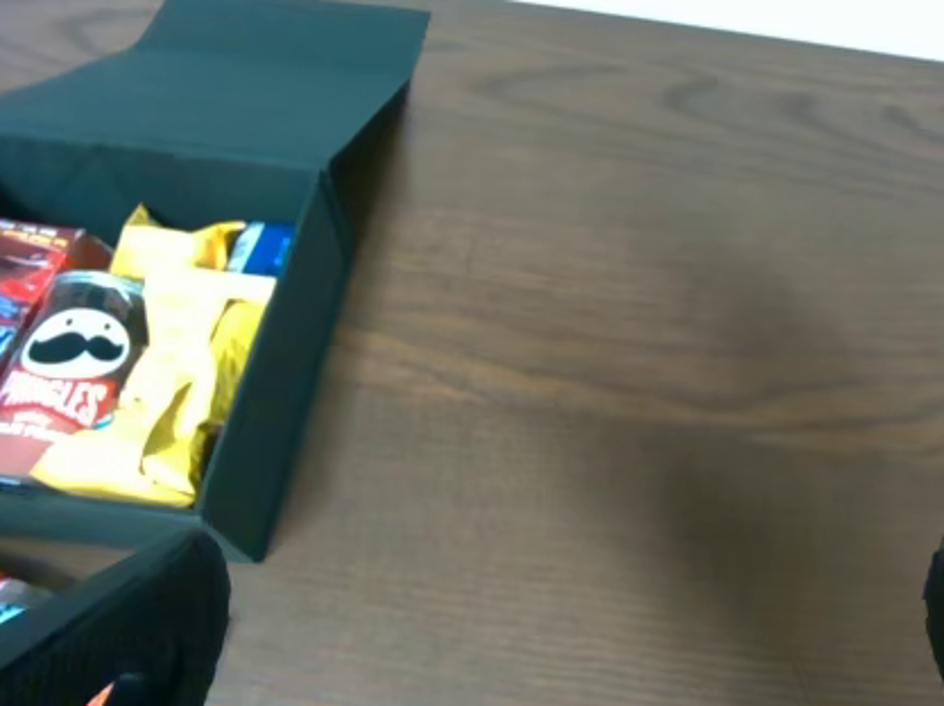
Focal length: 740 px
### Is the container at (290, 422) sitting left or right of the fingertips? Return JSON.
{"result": "left"}

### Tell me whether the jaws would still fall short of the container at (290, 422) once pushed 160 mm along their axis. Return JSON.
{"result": true}

